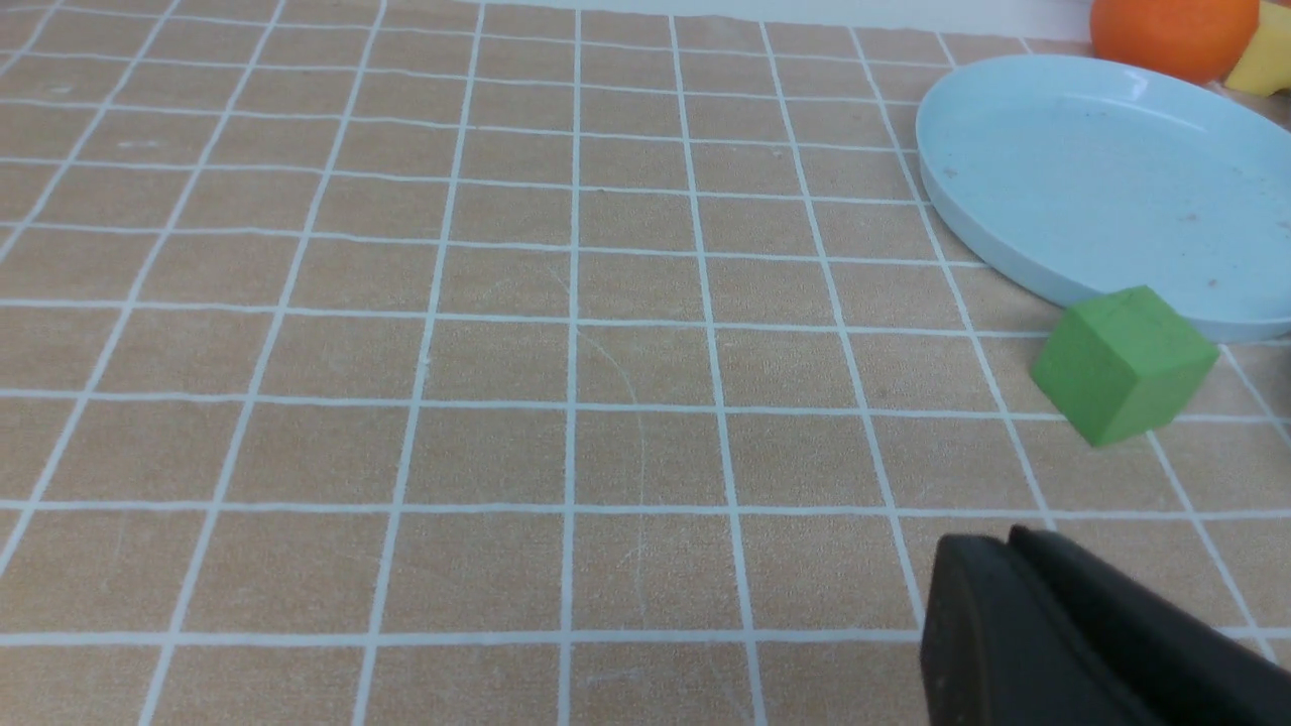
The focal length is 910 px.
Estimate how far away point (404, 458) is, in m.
0.26
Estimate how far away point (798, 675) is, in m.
0.22
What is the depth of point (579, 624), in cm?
22.4
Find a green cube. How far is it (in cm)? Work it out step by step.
Location: (1121, 364)
Opposite edges: (1069, 422), (1170, 307)
Apparent span = √((1170 − 1069)² + (422 − 307)²) = 153 px
Actual span ≈ 4.6 cm
Depth = focal length × actual span ÷ apparent span = 910 × 4.6 ÷ 153 = 27.4 cm
